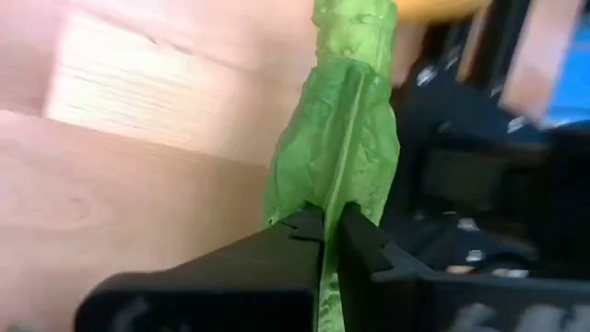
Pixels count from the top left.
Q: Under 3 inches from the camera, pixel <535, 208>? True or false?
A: False.
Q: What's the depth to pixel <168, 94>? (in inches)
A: 5.6 inches.
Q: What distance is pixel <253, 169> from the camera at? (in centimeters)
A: 16.9 centimeters.
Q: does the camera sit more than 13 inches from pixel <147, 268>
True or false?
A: False.
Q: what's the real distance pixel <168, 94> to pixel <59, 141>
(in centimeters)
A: 5.0 centimeters.
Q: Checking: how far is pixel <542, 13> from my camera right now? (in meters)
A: 0.264 meters.
